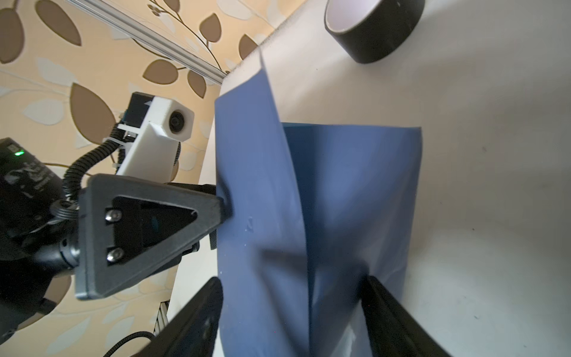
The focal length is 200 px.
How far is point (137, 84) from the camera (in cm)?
58.7
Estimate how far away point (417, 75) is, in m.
0.180
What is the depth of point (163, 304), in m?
0.629
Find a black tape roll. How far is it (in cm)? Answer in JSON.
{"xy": [370, 27], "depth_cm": 18.2}
